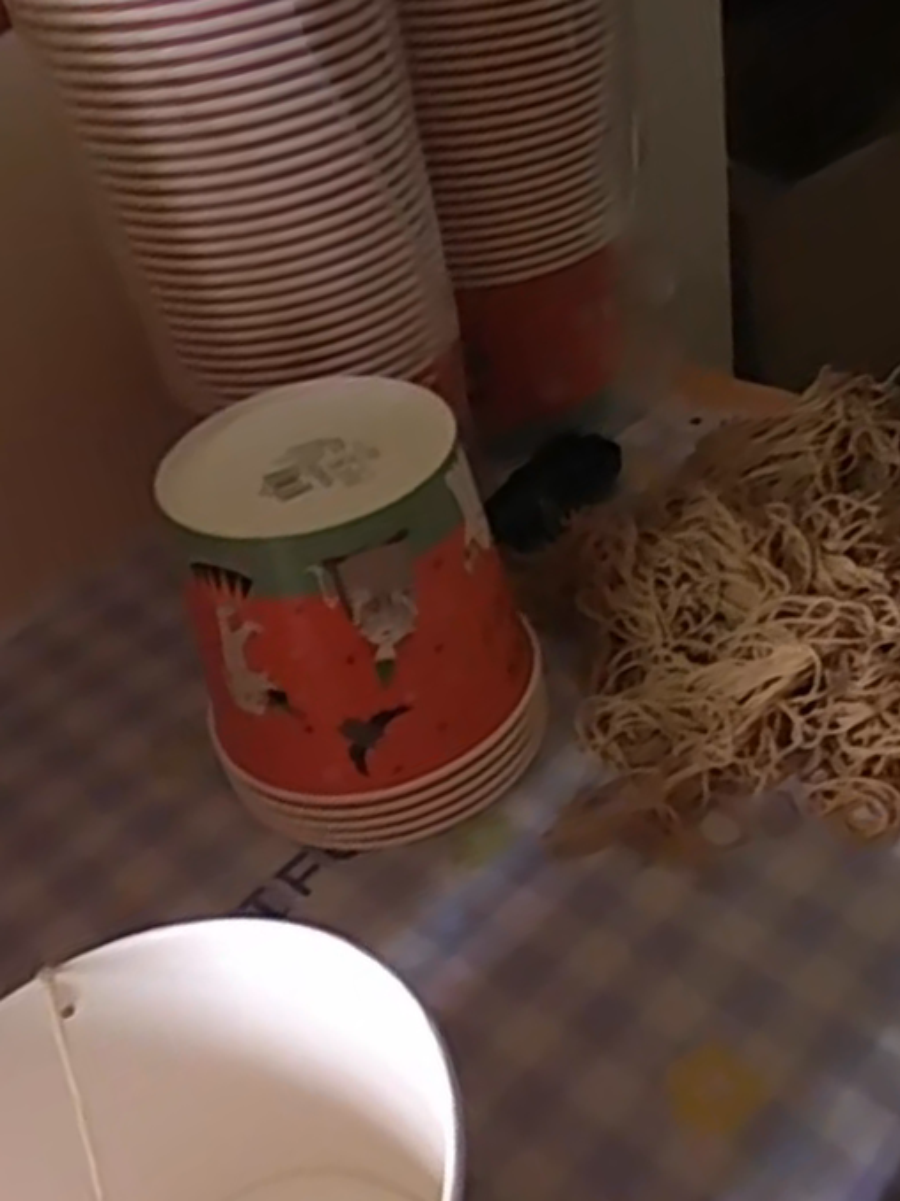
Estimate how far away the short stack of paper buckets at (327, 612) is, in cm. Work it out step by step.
Edge pixels: (297, 382), (404, 844)
Actual span ≈ 21.7 cm
Span in pixels = sqrt((404 - 297)^2 + (844 - 382)^2) = 474 px
Focal length ≈ 1200 px
Depth = focal length * actual span / span in pixels = 1200 * 21.7 / 474 = 54.9 cm
